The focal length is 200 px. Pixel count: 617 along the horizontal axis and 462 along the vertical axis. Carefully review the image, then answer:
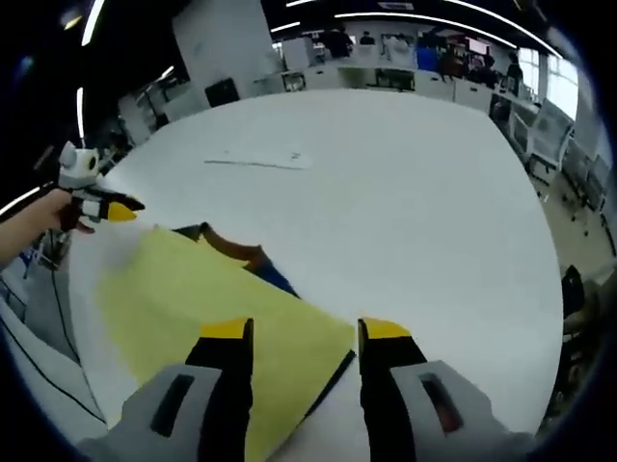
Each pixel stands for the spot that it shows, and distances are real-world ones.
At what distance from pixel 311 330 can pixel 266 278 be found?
70 millimetres

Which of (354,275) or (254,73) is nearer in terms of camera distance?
(354,275)

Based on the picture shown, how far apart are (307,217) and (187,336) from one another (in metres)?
0.200

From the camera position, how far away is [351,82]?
1.898 m

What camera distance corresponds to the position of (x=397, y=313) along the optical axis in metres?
0.157

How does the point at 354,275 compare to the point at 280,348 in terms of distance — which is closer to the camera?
the point at 280,348

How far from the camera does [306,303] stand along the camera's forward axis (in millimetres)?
173

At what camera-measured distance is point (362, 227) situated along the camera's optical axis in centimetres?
22.5

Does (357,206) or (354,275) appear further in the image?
(357,206)

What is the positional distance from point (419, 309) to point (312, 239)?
0.136 m

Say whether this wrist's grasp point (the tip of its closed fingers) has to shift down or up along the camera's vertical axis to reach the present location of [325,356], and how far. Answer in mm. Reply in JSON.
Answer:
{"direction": "down", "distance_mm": 43}

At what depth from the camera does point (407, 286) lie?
170 millimetres

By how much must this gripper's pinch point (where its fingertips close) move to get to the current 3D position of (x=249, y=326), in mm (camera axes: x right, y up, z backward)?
(-39, 8, 37)

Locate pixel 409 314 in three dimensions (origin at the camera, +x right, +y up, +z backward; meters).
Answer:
(0.091, -0.073, -0.153)

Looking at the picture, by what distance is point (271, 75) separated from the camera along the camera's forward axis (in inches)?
74.56

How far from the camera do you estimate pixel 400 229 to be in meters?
0.213

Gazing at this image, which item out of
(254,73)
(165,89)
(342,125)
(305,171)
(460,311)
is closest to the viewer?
(460,311)

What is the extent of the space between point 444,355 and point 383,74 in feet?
14.076

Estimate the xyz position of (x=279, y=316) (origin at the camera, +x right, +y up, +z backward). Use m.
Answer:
(-0.023, -0.074, -0.167)

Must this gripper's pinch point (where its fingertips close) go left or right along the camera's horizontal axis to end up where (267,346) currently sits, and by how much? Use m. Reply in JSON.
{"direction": "left", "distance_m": 0.043}

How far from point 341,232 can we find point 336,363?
0.139 meters

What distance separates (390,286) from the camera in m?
0.174

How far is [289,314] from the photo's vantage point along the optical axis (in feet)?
0.550

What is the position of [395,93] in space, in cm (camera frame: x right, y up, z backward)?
(33.7, 51.6, -58.2)

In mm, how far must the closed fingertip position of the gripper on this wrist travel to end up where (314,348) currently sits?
42

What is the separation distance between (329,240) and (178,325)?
0.199m

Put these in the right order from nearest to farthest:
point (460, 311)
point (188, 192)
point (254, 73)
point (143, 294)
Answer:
point (460, 311) → point (143, 294) → point (188, 192) → point (254, 73)
